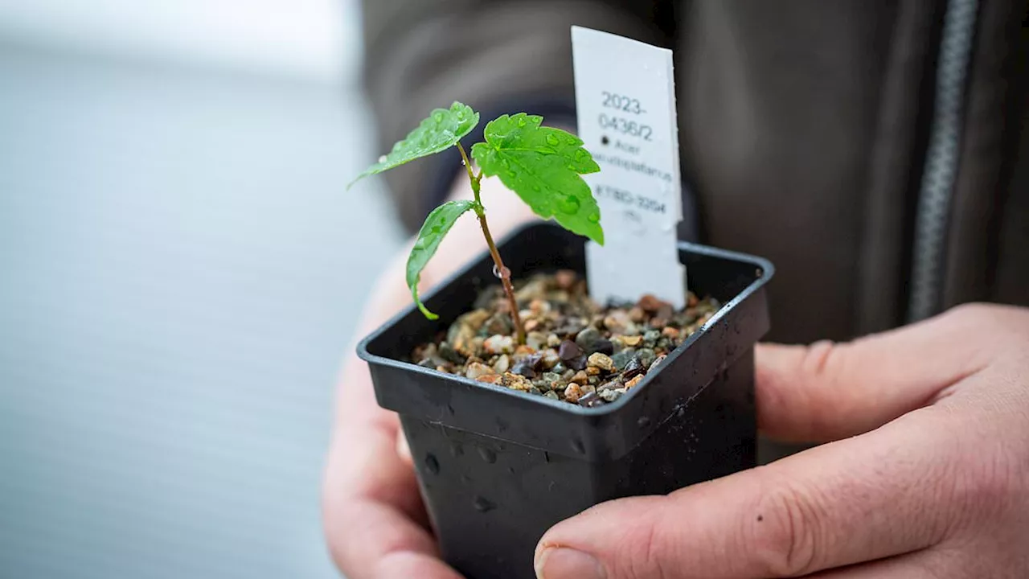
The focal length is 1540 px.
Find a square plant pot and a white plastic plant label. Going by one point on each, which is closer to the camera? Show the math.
Square plant pot: at (562, 442), depth ≈ 33.9 cm
White plastic plant label: at (630, 165), depth ≈ 38.2 cm
Depths: 33.9 < 38.2
Closer to the camera: square plant pot
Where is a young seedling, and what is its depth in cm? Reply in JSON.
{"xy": [515, 168], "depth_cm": 35.2}
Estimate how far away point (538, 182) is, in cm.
35.1
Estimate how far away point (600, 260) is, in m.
0.406
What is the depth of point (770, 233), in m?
0.555
